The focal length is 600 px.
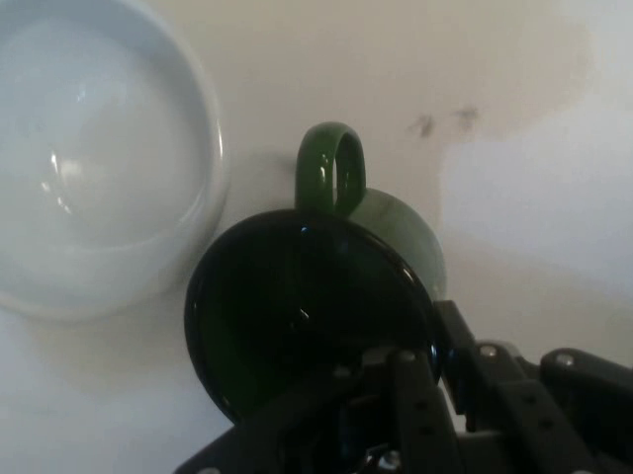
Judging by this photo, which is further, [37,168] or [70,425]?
[70,425]

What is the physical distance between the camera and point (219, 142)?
0.873ft

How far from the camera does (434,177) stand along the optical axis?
11.58 inches

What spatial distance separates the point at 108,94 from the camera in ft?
0.99

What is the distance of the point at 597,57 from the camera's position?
280 millimetres

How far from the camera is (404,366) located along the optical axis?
13.2 centimetres

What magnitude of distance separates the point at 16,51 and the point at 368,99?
6.49 inches

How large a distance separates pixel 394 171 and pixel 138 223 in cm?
13.2

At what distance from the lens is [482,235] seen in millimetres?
294

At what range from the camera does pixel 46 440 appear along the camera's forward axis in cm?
33.6

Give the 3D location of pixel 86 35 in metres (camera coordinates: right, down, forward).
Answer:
(-0.104, -0.091, 0.273)

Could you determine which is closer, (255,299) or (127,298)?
(255,299)

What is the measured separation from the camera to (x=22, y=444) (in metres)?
0.34

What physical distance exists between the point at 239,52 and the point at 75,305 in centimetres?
14.5

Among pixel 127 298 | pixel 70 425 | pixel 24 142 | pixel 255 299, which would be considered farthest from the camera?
pixel 70 425

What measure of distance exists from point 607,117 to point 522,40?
0.05 metres

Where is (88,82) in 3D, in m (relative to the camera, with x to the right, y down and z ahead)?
(-0.113, -0.076, 0.298)

